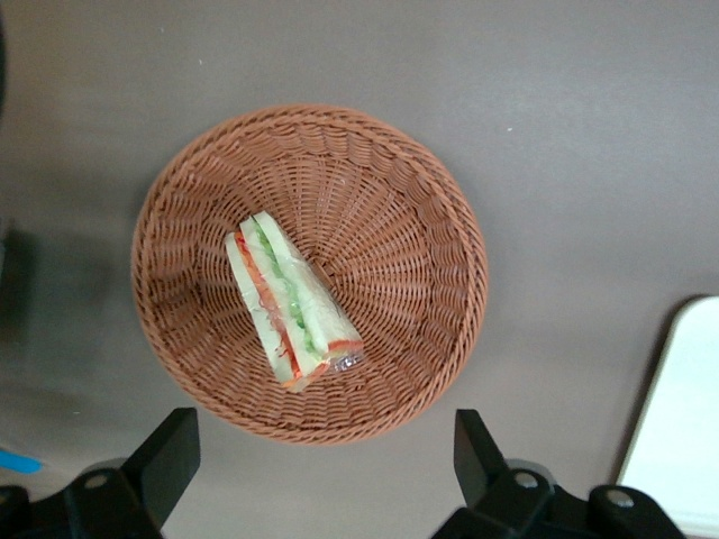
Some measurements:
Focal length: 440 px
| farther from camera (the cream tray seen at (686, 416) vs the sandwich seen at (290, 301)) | the cream tray |
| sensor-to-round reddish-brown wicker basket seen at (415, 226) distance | 383 millimetres |
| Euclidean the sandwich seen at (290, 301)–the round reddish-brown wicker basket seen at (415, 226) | 132 millimetres |
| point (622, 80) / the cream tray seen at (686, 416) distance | 334 millimetres |
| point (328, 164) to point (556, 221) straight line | 211 millimetres |
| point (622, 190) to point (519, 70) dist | 141 millimetres |
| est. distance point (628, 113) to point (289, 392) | 395 millimetres |
